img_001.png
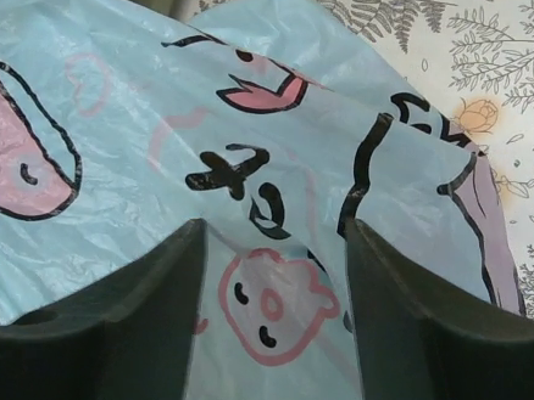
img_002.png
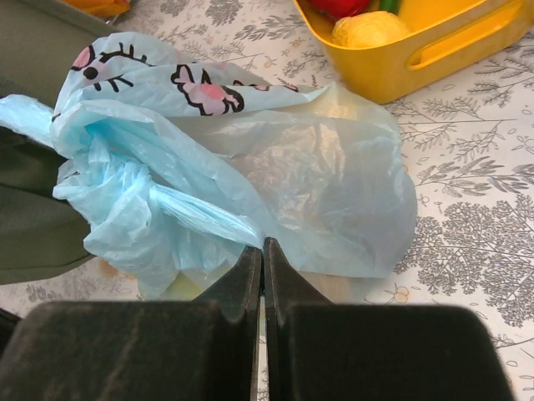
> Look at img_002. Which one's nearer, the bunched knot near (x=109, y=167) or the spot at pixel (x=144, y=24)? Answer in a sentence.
Between the bunched knot near (x=109, y=167) and the spot at pixel (x=144, y=24), the one closer to the camera is the bunched knot near (x=109, y=167).
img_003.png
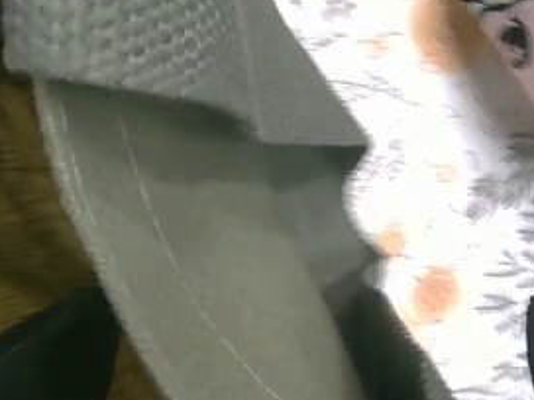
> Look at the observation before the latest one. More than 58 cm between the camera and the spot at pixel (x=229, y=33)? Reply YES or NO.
NO
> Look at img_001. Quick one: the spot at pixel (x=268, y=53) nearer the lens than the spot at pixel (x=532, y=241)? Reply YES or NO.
YES
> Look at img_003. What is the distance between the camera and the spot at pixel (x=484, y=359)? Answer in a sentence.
Measured from the camera, the spot at pixel (x=484, y=359) is 40.5 cm away.
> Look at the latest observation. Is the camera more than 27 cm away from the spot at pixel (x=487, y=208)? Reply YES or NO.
YES
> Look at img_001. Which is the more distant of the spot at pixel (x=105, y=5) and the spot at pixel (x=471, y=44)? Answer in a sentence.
Seen from the camera, of the spot at pixel (x=105, y=5) and the spot at pixel (x=471, y=44) the further one is the spot at pixel (x=471, y=44).
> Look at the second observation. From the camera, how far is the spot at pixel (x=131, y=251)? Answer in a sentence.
Measured from the camera, the spot at pixel (x=131, y=251) is 15.4 cm away.
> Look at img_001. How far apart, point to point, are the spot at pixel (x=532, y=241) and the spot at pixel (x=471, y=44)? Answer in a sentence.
The spot at pixel (x=532, y=241) and the spot at pixel (x=471, y=44) are 10.8 cm apart.
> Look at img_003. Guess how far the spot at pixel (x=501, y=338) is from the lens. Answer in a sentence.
The estimated depth of the spot at pixel (x=501, y=338) from the camera is 40.9 cm.
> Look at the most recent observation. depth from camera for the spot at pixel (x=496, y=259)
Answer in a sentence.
The range from the camera to the spot at pixel (x=496, y=259) is 41.0 cm.
